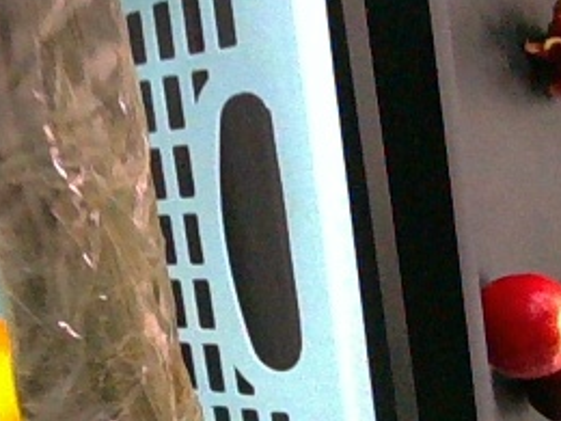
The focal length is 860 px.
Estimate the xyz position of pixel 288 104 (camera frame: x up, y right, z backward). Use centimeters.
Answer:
(3.8, 0.3, -32.0)

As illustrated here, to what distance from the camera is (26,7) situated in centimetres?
8.7

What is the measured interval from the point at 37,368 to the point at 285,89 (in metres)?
0.242

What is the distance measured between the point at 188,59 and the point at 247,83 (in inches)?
1.14

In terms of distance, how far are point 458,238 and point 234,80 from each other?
36.4 cm

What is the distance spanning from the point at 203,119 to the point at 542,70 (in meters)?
0.666

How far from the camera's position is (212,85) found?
338mm

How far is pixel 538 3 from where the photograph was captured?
0.940 metres

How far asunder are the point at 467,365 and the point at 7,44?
2.032 ft

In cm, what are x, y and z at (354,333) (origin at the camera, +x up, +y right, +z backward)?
(-4.7, 2.8, -33.0)

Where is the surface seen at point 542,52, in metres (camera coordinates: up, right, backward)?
(0.160, 0.268, -0.901)

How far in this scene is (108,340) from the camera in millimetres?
88

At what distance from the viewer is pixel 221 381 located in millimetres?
362

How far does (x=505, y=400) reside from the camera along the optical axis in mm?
854

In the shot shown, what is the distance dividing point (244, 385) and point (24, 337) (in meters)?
0.277

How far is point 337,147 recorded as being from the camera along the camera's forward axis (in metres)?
0.327

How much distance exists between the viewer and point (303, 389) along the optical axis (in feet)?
1.105

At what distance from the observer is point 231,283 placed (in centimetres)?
35.2
